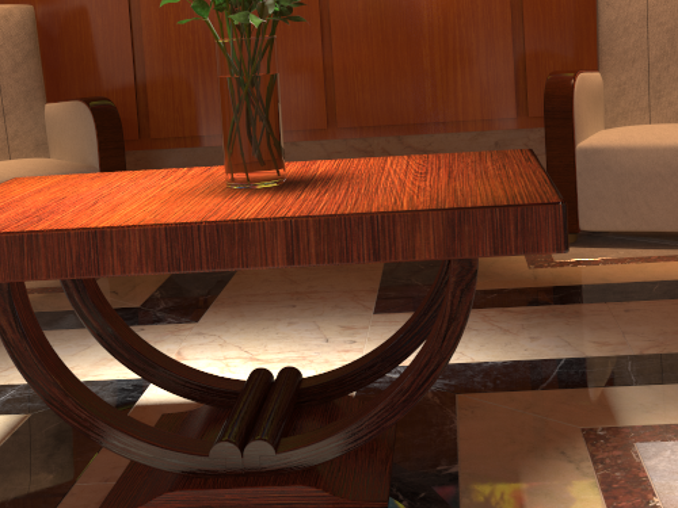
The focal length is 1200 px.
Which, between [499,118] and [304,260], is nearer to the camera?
[304,260]

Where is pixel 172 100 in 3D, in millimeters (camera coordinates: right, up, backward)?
(-700, 645, -5056)

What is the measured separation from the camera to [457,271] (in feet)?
6.92

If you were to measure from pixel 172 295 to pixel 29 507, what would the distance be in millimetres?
1604

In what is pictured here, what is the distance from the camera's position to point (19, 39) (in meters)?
4.60

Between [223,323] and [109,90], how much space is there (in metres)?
1.93

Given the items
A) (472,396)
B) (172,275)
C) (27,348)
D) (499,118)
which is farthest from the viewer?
(499,118)

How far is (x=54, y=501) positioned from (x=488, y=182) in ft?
3.24

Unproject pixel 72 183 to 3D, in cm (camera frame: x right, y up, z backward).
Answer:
(-56, 15, -257)

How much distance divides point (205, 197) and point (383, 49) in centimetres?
282

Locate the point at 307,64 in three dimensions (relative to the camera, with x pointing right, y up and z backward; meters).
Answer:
(-0.13, 0.79, -4.97)

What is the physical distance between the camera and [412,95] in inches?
195

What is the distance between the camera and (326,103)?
16.5 ft

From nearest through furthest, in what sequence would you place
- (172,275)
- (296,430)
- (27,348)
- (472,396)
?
1. (27,348)
2. (296,430)
3. (472,396)
4. (172,275)

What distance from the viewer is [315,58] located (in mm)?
4968

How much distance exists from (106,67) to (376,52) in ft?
3.74

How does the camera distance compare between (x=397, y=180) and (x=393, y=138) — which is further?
(x=393, y=138)

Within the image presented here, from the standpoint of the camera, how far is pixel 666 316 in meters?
3.21

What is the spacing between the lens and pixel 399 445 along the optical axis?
2442 mm

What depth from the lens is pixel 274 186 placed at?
91.5 inches

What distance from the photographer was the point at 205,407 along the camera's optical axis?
105 inches

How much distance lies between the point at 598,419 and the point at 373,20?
2773mm
